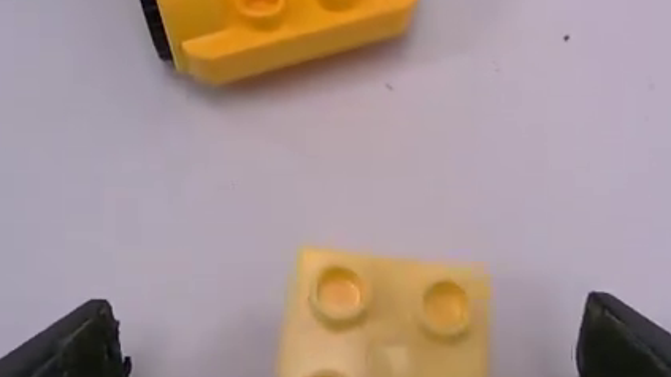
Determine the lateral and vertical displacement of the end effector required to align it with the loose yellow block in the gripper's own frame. right by 0.5 centimeters, down by 0.1 centimeters
